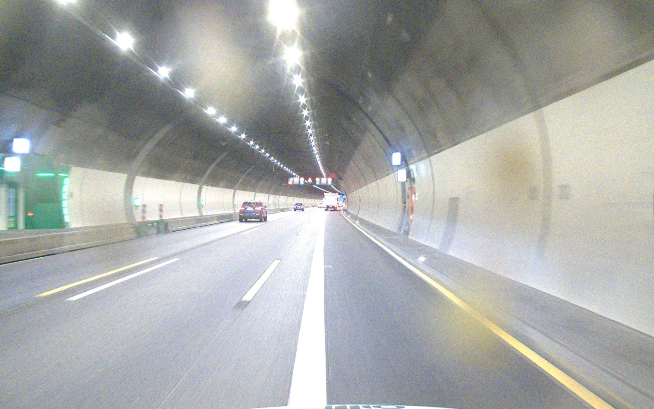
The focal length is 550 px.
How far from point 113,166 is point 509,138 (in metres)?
27.0

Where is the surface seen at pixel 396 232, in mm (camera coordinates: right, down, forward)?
(3222, 1491, 27745)

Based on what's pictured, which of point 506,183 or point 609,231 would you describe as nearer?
point 609,231

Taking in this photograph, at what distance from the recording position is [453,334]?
261 inches

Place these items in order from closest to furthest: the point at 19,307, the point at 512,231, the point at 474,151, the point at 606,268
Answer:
the point at 19,307 < the point at 606,268 < the point at 512,231 < the point at 474,151

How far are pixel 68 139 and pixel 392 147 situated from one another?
50.4 ft

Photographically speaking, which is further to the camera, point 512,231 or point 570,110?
point 512,231

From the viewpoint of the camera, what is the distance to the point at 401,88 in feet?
59.4

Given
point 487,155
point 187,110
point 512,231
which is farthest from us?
point 187,110

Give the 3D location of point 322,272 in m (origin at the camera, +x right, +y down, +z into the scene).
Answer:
(-0.22, 1.49, 12.12)

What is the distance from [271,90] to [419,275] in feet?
79.6

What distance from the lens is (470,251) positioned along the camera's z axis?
13823 mm

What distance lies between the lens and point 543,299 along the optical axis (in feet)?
28.4

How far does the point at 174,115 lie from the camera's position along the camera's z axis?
35.2m

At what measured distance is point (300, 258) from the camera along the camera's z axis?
1495 centimetres

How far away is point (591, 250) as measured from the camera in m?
7.93

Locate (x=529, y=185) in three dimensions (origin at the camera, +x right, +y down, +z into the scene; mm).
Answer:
(3779, -277, 10533)

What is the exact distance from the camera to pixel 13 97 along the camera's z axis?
20334 millimetres

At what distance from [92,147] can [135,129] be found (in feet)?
11.9

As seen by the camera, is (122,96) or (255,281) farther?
(122,96)

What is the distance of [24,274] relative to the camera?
983cm

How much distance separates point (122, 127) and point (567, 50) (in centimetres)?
2695

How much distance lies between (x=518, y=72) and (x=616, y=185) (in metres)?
3.10
